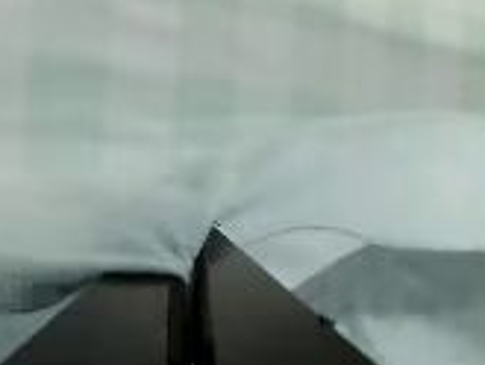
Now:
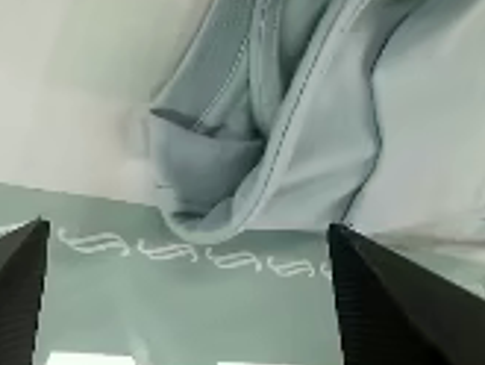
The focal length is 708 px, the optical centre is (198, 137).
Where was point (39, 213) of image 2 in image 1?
out of view
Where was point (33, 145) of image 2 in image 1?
out of view
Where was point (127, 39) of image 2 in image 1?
out of view
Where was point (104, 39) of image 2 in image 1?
out of view
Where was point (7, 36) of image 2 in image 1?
out of view
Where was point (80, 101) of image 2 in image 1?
out of view
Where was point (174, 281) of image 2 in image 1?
out of view
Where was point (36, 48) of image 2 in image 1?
out of view
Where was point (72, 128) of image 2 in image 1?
out of view
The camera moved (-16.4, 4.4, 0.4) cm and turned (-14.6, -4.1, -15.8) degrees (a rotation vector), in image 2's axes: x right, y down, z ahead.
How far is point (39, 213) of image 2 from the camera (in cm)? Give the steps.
Match in image 1: out of view, so can't triangulate
Depth ≈ 26.7 cm
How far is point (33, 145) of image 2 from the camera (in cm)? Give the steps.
Match in image 1: out of view, so can't triangulate
Depth ≈ 25.7 cm
